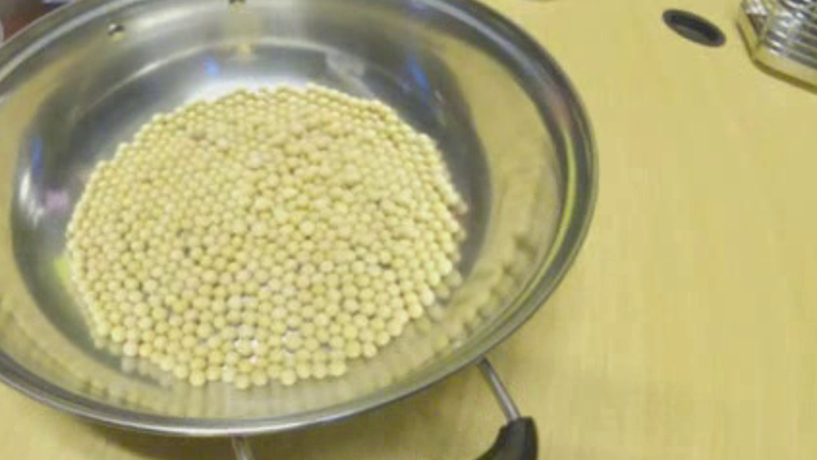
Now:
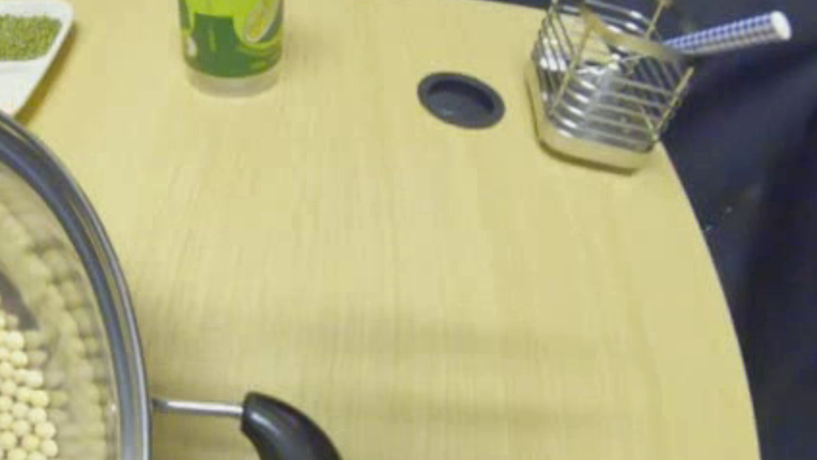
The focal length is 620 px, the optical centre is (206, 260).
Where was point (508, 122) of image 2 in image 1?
[730, 47]
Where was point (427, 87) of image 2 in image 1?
[668, 18]
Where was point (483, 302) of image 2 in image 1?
[736, 155]
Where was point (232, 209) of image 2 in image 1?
hidden
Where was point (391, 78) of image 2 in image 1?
[641, 8]
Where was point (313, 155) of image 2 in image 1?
[602, 48]
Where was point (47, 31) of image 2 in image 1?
out of view
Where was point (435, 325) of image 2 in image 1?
[709, 162]
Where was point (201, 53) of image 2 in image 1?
out of view
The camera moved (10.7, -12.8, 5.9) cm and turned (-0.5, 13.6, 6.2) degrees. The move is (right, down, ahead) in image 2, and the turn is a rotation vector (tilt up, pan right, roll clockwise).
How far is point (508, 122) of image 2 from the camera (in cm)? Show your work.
Same point in image 1: (730, 47)
Lens distortion: too large to triangulate
Estimated depth ≈ 35.0 cm
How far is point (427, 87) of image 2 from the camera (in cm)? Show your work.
Same point in image 1: (668, 18)
Lens distortion: too large to triangulate
Estimated depth ≈ 36.8 cm
